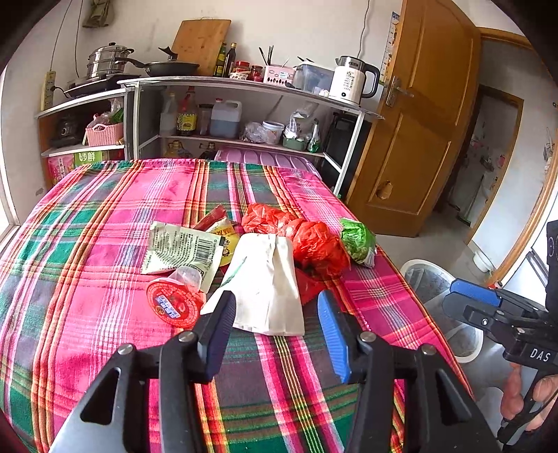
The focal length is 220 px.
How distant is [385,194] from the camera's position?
3.877ft

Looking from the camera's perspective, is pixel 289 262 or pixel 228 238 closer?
pixel 289 262

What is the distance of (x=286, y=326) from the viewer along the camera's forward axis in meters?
0.159

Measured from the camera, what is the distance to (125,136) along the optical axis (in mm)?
694

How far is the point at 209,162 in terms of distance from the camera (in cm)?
41.7

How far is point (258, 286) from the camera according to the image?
16.3 centimetres

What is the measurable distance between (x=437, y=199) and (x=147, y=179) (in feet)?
5.716

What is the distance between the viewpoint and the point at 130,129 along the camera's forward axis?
2.280 feet

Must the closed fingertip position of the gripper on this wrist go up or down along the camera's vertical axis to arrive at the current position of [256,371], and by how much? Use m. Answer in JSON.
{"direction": "down", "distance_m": 0.063}

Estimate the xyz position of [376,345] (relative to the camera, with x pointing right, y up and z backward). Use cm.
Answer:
(3.8, -4.0, -6.8)

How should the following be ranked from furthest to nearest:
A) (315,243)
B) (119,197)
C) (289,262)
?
(119,197) → (315,243) → (289,262)

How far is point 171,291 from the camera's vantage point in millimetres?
136

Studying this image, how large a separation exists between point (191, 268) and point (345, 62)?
101.4 centimetres

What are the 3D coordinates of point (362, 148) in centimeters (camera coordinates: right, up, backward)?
(46.9, 49.7, -102.3)

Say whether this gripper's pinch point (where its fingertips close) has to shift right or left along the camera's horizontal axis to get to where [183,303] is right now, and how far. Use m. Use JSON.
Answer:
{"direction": "left", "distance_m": 0.066}

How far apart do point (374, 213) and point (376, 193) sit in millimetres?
144

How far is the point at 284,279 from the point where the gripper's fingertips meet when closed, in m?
0.040

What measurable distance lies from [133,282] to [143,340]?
63 mm

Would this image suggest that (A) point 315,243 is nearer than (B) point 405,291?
Yes

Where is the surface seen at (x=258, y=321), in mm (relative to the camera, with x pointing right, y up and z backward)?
(-13, -62, -154)

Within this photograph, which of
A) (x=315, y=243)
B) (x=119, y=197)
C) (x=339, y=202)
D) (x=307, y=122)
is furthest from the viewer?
(x=307, y=122)

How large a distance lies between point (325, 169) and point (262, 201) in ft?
3.364

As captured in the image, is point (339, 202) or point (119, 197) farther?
point (339, 202)

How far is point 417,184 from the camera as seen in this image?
45.74 inches

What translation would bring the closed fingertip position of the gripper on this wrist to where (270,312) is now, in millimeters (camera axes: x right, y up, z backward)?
(-4, -20, -27)

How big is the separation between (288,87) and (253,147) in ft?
1.781

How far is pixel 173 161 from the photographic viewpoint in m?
0.393
